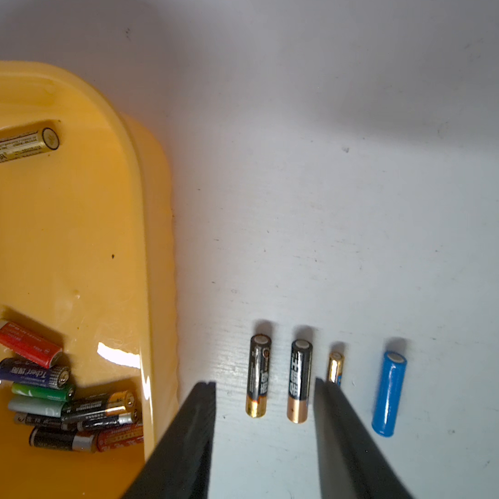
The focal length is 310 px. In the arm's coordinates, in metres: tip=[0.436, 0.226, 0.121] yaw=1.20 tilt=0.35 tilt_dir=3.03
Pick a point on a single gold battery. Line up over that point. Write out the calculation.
Single gold battery: at (16, 143)
Spot straight below the gripper: (276, 285)
Gap right in the image ≈ -0.160 m
Gap up in the image ≈ 0.083 m
Image right, in the arm's axes = (cos(yaw), sin(yaw)) = (cos(1.20), sin(1.20)) = (0.362, 0.932)
Image up, in the arm's axes = (-sin(yaw), cos(yaw)) = (-0.932, 0.362)
Move = gap right × image right + gap up × image up = -0.160 × (0.362, 0.932) + 0.083 × (-0.932, 0.362) = (-0.135, -0.119) m
Target = tip + move = (0.436, 0.226) + (-0.135, -0.119) = (0.301, 0.107) m
Length of the move = √((-0.135)² + (-0.119)²) = 0.180 m
Lined up to begin with (within 0.02 m)? 0.180 ≥ 0.02, so no
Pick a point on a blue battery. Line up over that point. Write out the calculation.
Blue battery: at (389, 392)
Spot straight below the gripper: (276, 285)
Gap right in the image ≈ 0.071 m
Gap up in the image ≈ -0.058 m
Image right, in the arm's axes = (cos(yaw), sin(yaw)) = (cos(1.20), sin(1.20)) = (0.362, 0.932)
Image up, in the arm's axes = (-sin(yaw), cos(yaw)) = (-0.932, 0.362)
Move = gap right × image right + gap up × image up = 0.071 × (0.362, 0.932) + (-0.058) × (-0.932, 0.362) = (0.080, 0.045) m
Target = tip + move = (0.436, 0.226) + (0.080, 0.045) = (0.516, 0.271) m
Length of the move = √(0.080² + 0.045²) = 0.092 m
Lined up to begin with (within 0.02 m)? 0.092 ≥ 0.02, so no
